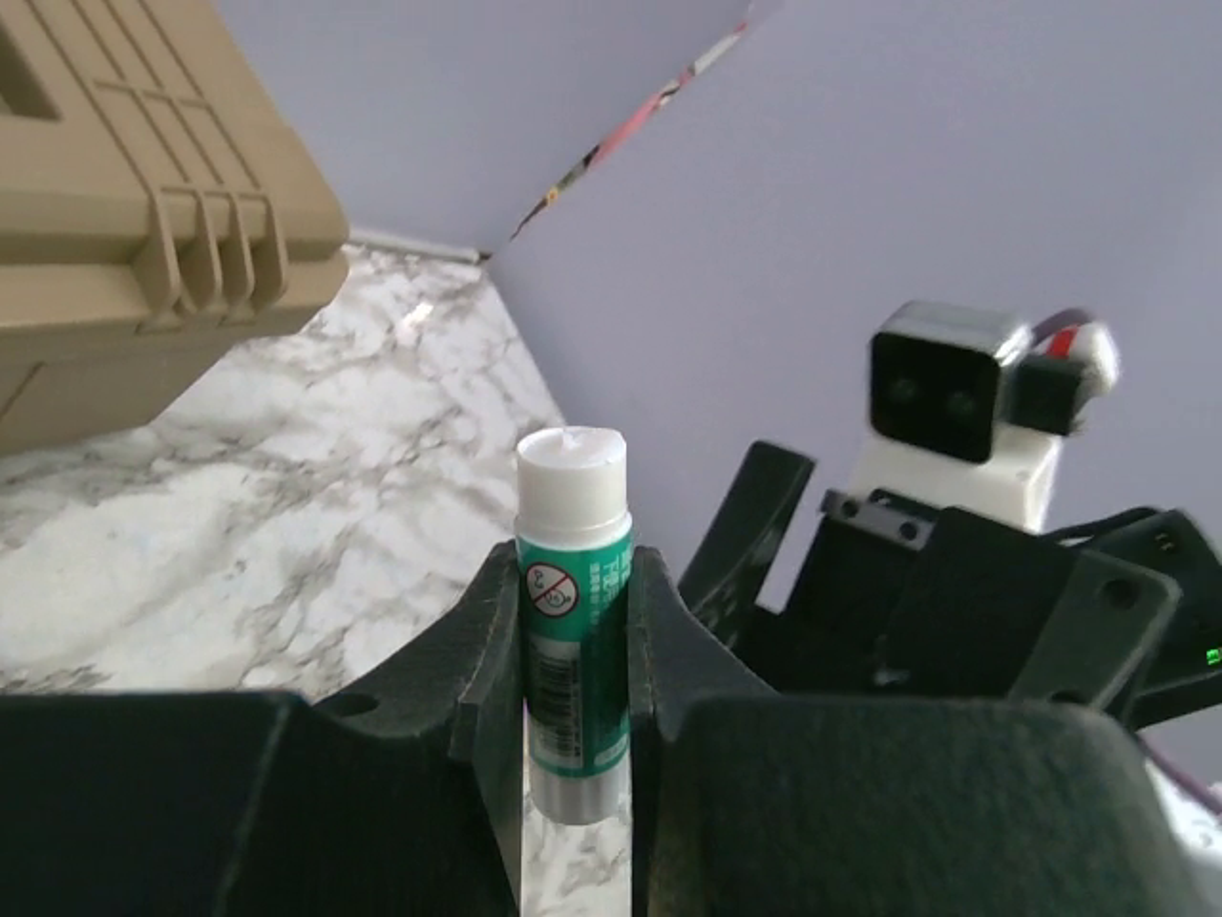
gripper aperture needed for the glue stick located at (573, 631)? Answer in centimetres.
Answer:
Maybe 1.4 cm.
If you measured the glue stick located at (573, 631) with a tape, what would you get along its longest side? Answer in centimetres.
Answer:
6.9 cm end to end.
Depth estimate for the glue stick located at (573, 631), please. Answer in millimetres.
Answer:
I'd estimate 117 mm.
